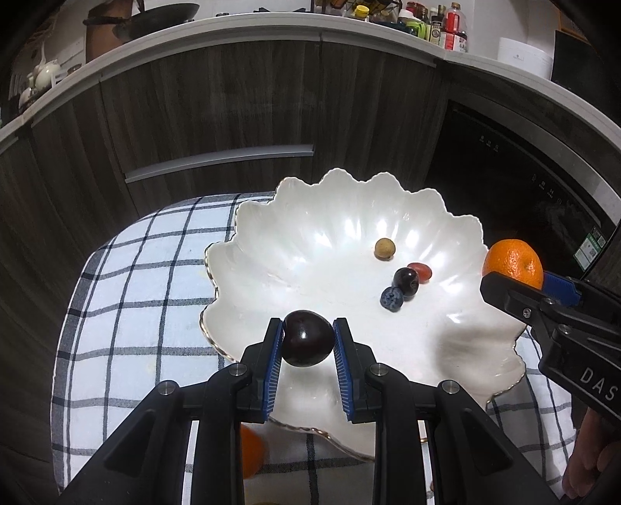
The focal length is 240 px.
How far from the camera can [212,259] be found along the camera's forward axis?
17.2cm

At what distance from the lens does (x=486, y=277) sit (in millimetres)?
108

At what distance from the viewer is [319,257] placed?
0.258m

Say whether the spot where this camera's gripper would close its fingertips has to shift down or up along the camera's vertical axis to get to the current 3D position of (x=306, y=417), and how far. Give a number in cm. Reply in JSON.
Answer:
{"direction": "down", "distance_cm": 5.2}

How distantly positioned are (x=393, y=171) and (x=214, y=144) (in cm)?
57.4

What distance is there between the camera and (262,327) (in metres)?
0.186

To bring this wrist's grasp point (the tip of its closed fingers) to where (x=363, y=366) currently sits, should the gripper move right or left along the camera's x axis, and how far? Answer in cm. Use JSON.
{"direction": "right", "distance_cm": 2.0}

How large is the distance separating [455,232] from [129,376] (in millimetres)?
368

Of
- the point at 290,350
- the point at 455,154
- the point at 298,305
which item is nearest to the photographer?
the point at 290,350

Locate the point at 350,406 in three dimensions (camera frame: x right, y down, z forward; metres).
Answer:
(0.013, 0.044, 0.065)

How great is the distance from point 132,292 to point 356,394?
256 millimetres

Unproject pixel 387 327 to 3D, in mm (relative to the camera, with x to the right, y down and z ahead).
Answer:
(73, 57, 205)

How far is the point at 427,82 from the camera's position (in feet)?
1.599

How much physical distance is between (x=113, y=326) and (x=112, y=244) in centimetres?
13.9

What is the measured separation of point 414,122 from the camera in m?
0.595

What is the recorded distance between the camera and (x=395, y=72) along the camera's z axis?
0.465 metres

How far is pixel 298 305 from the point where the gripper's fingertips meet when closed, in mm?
87

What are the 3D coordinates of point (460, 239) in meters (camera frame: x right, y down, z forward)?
(0.173, -0.030, 0.230)

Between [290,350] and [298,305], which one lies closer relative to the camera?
[290,350]

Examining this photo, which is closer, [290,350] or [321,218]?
[290,350]

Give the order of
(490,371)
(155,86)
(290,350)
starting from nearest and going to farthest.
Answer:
(290,350)
(490,371)
(155,86)

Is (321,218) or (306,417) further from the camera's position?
(321,218)

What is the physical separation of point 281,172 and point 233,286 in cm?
56.1

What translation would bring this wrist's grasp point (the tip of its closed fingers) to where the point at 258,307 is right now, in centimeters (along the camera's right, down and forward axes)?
(-4.2, 0.1, 6.7)

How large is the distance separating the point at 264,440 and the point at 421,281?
0.697 ft

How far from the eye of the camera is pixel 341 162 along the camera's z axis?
0.679 meters

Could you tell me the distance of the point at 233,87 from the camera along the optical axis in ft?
1.467
